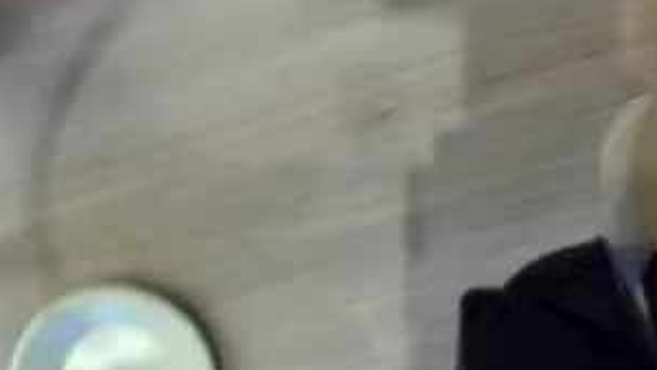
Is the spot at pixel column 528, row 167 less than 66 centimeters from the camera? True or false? true
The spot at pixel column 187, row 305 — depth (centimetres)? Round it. 34
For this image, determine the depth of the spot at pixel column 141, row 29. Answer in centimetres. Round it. 32
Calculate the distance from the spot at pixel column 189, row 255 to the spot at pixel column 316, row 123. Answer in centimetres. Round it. 7
